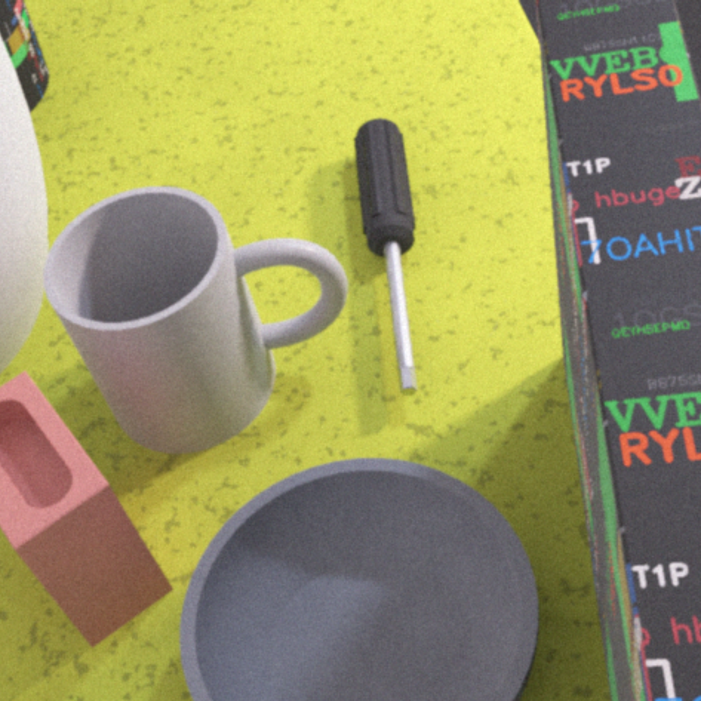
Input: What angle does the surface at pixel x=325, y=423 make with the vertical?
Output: 90 degrees
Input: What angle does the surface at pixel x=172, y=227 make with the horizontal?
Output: 90 degrees
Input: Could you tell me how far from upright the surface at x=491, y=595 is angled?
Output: 45 degrees
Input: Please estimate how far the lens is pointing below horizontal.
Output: 51 degrees
